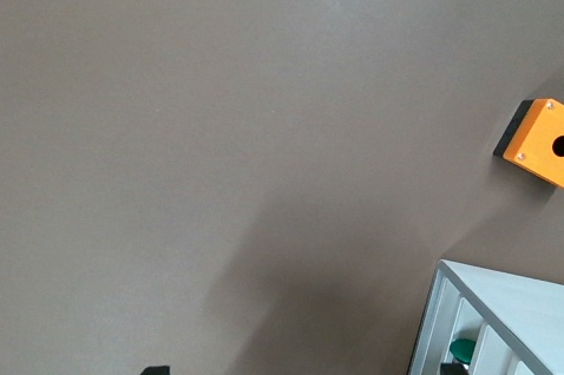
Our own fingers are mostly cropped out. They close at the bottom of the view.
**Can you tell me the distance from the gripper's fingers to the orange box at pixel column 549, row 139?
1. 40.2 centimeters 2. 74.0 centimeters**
1

